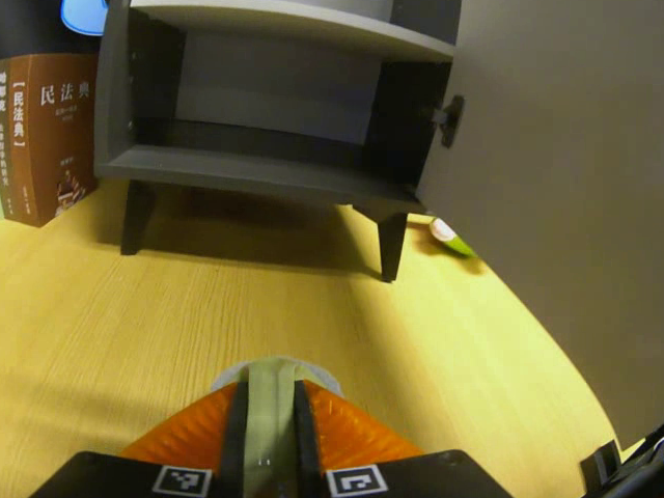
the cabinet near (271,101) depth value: 19 in.
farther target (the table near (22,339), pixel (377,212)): Pixel (377,212).
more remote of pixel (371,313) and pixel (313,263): Pixel (313,263).
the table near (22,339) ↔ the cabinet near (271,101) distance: 20 in.
